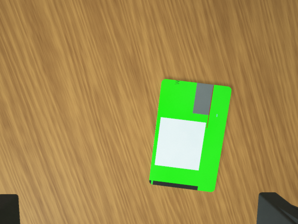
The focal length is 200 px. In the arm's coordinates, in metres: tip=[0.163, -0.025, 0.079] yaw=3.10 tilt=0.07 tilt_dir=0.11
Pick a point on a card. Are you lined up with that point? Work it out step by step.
Card: pixel (189, 135)
Going straight down, the gripper lands at: (147, 156)
Error right in the picture: about 0.033 m
Error up in the picture: about 0.019 m
Picture right, in the arm's axes = (cos(yaw), sin(yaw)) = (cos(3.10), sin(3.10)) = (-0.999, 0.042)
Picture up, in the arm's axes = (-sin(yaw), cos(yaw)) = (-0.042, -0.999)
Move = error right * picture right + error up * picture up = 0.033 * (-0.999, 0.042) + 0.019 * (-0.042, -0.999) = (-0.034, -0.018) m
Target = tip + move = (0.163, -0.025) + (-0.034, -0.018) = (0.129, -0.043) m
Distance to move = sqrt((-0.034)^2 + (-0.018)^2) = 0.038 m
Lined up (within 0.02 m)? 0.038 >= 0.02, so no
